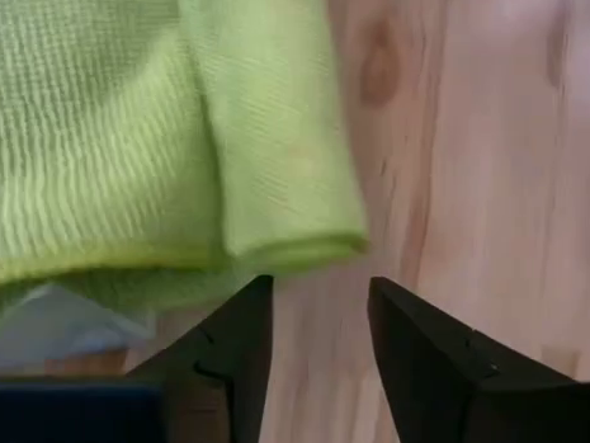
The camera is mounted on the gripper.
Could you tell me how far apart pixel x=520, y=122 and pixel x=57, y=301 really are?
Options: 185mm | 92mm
185mm

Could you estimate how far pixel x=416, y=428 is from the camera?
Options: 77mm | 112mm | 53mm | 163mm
77mm

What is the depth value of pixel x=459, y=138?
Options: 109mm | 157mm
157mm

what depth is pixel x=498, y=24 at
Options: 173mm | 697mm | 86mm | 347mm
173mm

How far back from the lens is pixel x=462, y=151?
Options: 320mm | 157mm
157mm

